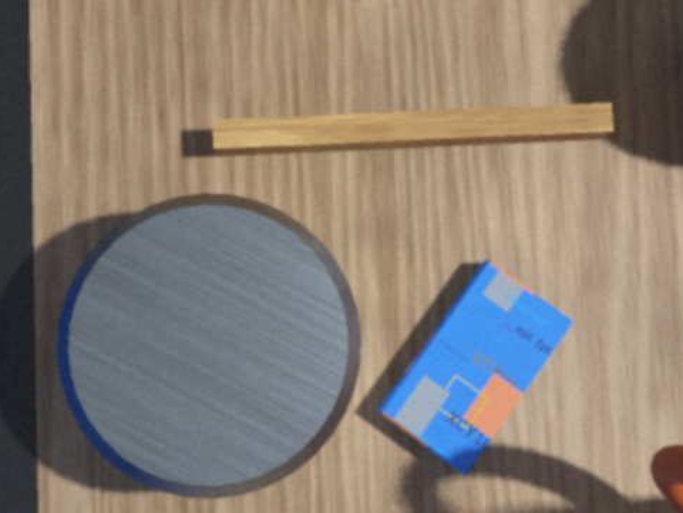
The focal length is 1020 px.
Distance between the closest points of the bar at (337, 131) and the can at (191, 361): 0.7 inches
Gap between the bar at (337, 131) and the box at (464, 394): 1.5 inches
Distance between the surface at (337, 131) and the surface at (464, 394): 3.5 inches
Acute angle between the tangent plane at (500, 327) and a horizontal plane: 0°
